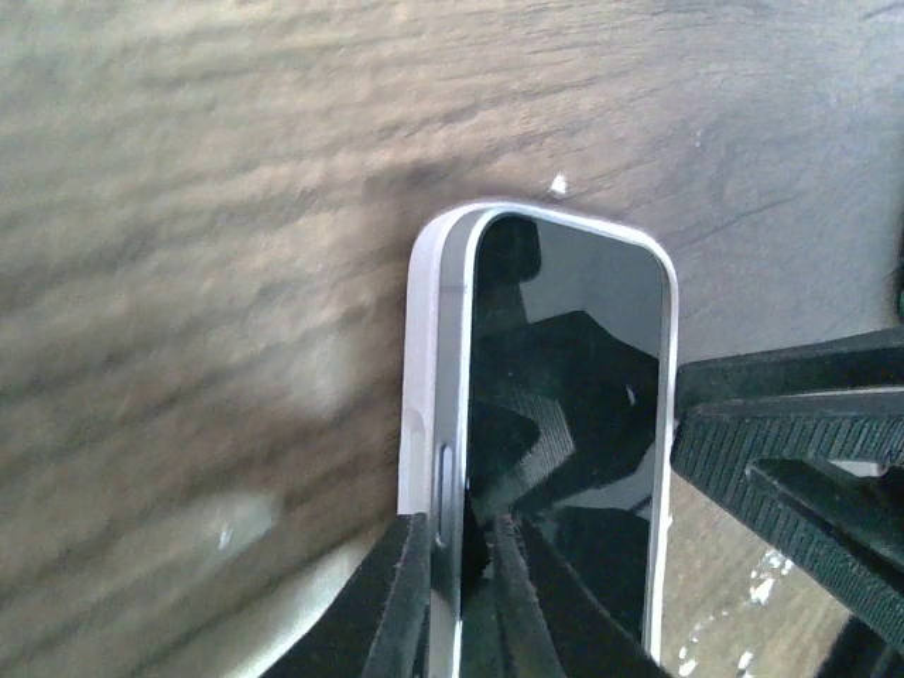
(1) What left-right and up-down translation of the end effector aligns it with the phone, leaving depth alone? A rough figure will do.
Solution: 15 mm to the right, 31 mm up.
